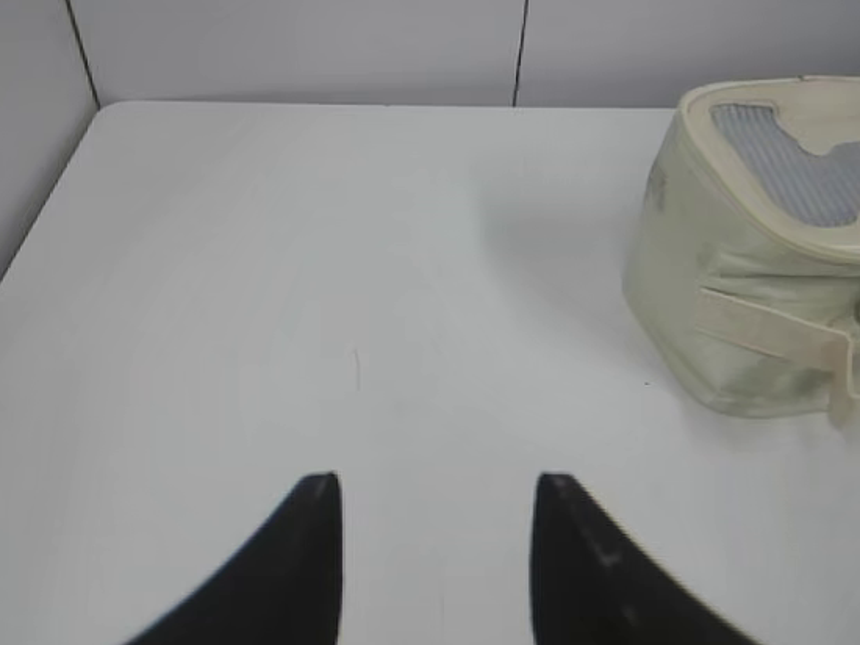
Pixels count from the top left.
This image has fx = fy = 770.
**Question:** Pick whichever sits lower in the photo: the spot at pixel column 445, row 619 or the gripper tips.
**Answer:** the spot at pixel column 445, row 619

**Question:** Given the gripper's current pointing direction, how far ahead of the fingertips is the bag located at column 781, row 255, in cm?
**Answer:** approximately 27.5 cm

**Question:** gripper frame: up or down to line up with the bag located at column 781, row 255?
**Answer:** down

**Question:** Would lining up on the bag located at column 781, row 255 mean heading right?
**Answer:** yes

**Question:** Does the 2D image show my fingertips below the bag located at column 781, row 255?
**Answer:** yes

